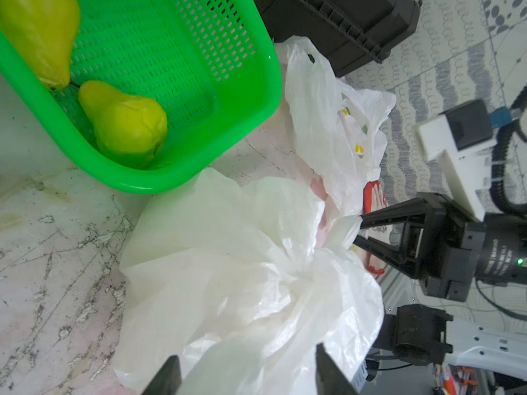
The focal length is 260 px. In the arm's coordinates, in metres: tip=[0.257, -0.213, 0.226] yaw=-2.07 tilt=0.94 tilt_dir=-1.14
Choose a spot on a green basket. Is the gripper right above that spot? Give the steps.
Green basket: pixel (183, 51)
Spot straight below the gripper: (114, 319)
Offset right in the image ~ 0.047 m
Offset up in the image ~ 0.315 m
Image right, in the arm's axes = (cos(yaw), sin(yaw)) = (cos(-2.07), sin(-2.07)) = (-0.479, -0.878)
Image up, in the arm's axes = (-sin(yaw), cos(yaw)) = (0.878, -0.479)
Move = offset right * image right + offset up * image up = 0.047 * (-0.479, -0.878) + 0.315 * (0.878, -0.479) = (0.254, -0.192) m
New position = tip + move = (0.257, -0.213) + (0.254, -0.192) = (0.511, -0.405) m
Length of the move = sqrt(0.254**2 + (-0.192)**2) = 0.318 m
Lined up (within 0.02 m)? 0.318 >= 0.02, so no
